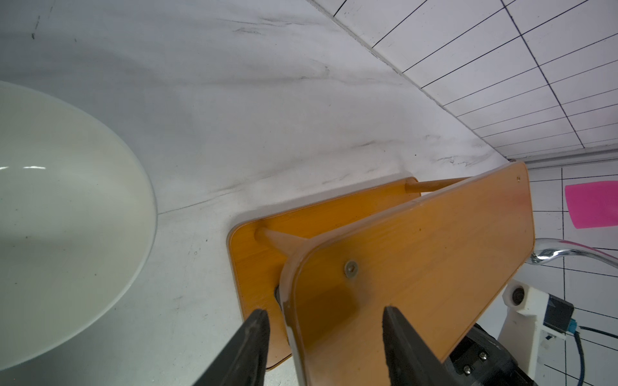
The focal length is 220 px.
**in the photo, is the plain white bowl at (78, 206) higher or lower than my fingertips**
higher

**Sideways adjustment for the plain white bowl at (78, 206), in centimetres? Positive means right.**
-16.6

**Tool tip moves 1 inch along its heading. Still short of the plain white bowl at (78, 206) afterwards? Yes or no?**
yes

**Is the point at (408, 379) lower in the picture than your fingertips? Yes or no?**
yes

